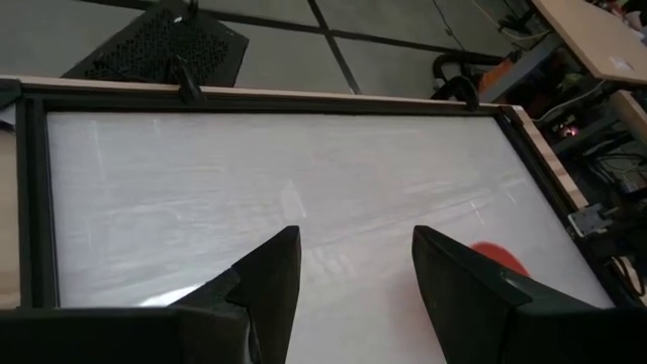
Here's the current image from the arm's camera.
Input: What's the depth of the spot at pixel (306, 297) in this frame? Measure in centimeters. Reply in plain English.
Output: The camera is separated from the spot at pixel (306, 297) by 37.7 centimeters.
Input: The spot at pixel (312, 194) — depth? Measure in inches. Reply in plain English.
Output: From where the picture was taken, the spot at pixel (312, 194) is about 17.9 inches away.
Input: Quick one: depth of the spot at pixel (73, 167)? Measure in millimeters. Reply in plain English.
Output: The spot at pixel (73, 167) is at a depth of 327 millimeters.
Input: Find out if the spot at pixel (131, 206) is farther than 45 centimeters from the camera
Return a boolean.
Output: false
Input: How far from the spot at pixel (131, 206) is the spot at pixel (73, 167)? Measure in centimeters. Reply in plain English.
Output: The vector from the spot at pixel (73, 167) to the spot at pixel (131, 206) has a length of 6.9 centimeters.
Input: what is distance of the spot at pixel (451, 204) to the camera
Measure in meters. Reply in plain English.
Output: The camera is separated from the spot at pixel (451, 204) by 0.593 meters.
